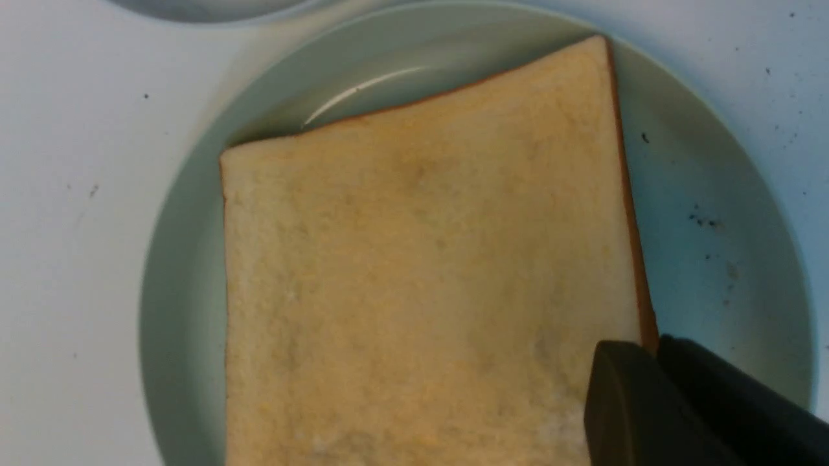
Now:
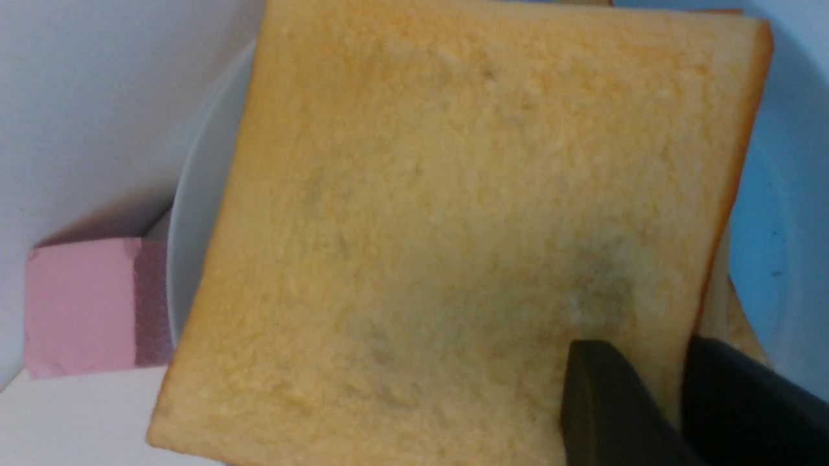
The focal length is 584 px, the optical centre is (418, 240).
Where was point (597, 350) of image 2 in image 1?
on the gripper
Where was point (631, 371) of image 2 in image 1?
on the gripper
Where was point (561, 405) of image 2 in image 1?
on the gripper
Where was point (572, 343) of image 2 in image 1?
on the gripper
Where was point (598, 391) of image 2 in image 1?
on the gripper
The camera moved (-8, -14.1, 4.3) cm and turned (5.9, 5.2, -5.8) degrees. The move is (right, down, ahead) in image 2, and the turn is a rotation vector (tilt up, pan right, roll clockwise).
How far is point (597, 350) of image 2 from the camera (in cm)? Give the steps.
Match in image 1: it moves with the camera, so can't triangulate
Estimated depth ≈ 10.8 cm
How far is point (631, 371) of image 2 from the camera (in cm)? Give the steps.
Match in image 1: it moves with the camera, so can't triangulate
Estimated depth ≈ 10.1 cm
